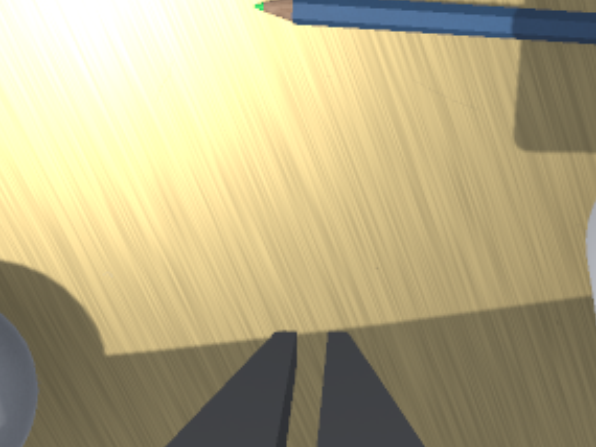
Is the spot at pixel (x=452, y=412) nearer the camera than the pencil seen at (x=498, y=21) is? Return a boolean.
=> False
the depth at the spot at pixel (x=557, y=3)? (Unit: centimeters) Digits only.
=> 20.4
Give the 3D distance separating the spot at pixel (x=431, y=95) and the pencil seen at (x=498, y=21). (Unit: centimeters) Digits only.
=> 2.6
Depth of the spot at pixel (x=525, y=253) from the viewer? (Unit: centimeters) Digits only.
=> 23.0
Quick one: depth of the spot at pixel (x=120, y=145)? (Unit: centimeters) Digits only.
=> 23.0
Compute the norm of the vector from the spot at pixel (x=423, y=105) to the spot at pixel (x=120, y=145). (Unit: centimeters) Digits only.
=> 8.0
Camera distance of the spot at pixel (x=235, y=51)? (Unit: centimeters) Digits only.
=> 21.7
